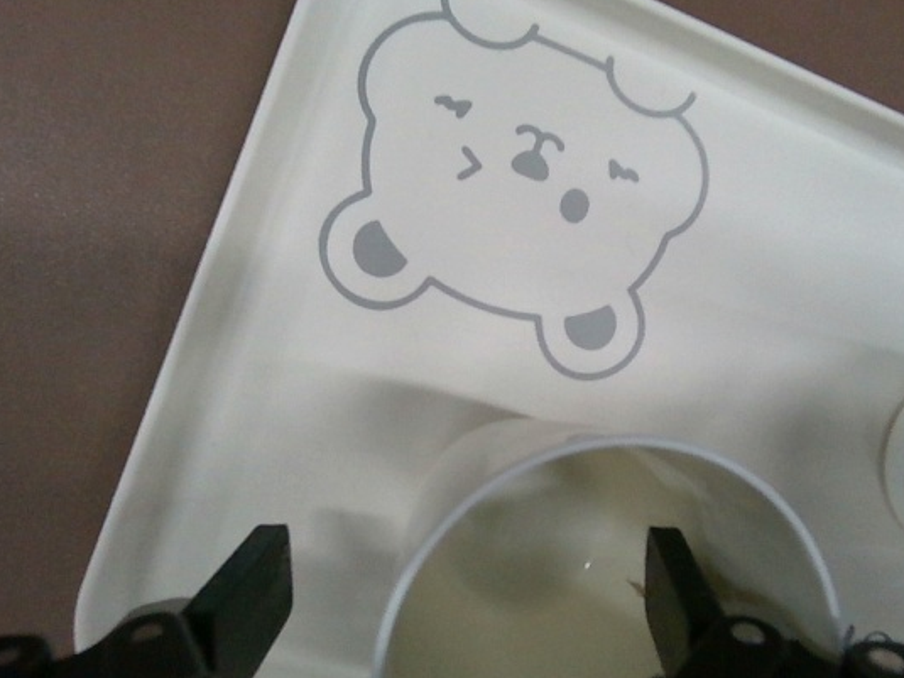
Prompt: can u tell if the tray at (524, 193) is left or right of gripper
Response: right

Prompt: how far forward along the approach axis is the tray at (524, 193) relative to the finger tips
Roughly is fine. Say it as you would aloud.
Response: twenty-seven millimetres

